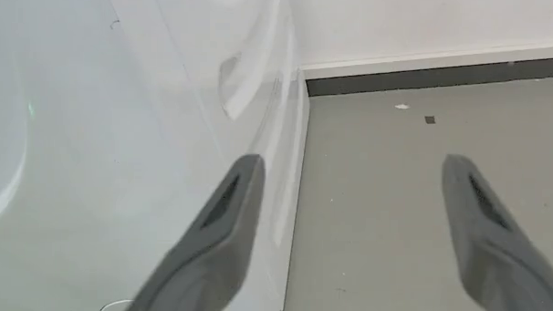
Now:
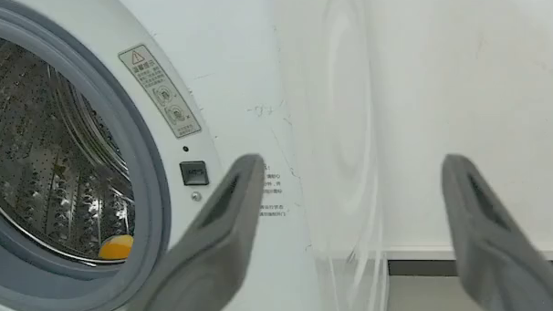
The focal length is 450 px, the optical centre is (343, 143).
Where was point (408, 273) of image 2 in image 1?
[332, 92]
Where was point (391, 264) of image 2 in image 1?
[310, 84]
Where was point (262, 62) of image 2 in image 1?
out of view
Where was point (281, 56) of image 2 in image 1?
out of view
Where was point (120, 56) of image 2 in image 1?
out of view
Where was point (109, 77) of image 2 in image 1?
out of view
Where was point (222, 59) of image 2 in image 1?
out of view
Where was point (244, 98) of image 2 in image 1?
out of view
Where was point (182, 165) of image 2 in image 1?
out of view
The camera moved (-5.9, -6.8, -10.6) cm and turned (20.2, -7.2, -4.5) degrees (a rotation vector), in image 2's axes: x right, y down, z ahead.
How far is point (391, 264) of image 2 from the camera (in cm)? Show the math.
Match in image 1: (310, 84)
Lens distortion: small
Corrected for the turn = (310, 84) rotated by (-20.2, 7.2, 4.5) degrees = (366, 244)
Shift in x = 366 - 391 = -25 px
Pixels from centre = 366 - 343 = 23 px
Depth = (focal length · move right - pixels from centre · move ahead) / shift = (450 · (-5.9) - 23 · (-10.6)) / (-25) = (-2655 - (-243.8)) / (-25) = -2411.2 / (-25) = 96.4 cm
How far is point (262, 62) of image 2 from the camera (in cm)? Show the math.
Match in image 1: out of view, so can't triangulate
Depth ≈ 31.8 cm
